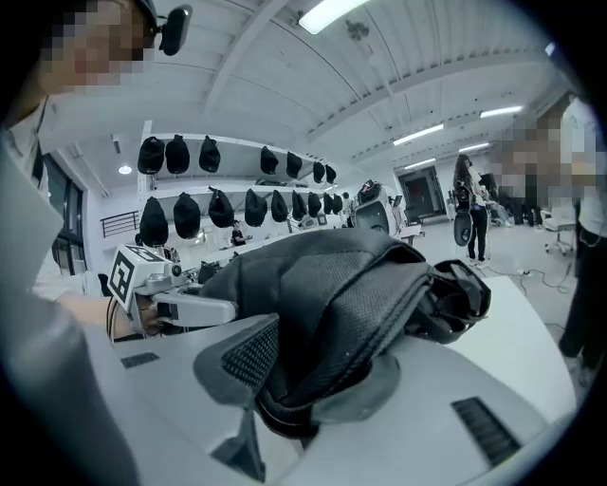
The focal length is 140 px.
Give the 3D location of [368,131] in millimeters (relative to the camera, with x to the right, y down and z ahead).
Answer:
(1508, -2553, 2563)

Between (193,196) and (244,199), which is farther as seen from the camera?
(244,199)

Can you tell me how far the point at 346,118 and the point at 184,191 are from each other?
261.6 cm

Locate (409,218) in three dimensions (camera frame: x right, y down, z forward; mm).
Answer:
(4013, -963, 4566)

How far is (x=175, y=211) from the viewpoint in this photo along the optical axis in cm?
60.1

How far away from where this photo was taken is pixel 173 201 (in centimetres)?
66.3

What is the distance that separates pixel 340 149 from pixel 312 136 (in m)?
1.201

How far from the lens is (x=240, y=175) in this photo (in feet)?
4.839

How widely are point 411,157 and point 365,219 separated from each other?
4.996m

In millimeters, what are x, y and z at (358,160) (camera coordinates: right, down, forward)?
(1695, -2516, 3785)

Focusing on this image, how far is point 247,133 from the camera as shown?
6.391ft

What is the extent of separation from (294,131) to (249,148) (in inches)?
70.27

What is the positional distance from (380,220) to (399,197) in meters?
0.439

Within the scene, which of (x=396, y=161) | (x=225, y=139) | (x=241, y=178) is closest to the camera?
(x=225, y=139)

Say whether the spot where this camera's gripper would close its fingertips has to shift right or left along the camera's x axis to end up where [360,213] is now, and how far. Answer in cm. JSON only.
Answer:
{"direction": "right", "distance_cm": 59.1}

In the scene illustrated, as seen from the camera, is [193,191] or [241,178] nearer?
[193,191]

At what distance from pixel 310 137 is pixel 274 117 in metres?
0.875

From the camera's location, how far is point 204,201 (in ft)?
2.805

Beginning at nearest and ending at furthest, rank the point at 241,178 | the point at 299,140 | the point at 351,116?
the point at 241,178, the point at 351,116, the point at 299,140

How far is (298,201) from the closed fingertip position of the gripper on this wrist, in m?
1.231

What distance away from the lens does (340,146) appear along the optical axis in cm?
310.6

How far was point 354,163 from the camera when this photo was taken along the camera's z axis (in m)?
3.881

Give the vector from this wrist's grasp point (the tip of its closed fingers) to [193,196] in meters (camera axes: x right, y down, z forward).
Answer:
(-0.644, -0.347, 0.617)

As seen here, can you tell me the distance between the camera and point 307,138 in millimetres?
2460

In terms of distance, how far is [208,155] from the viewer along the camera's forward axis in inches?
28.35
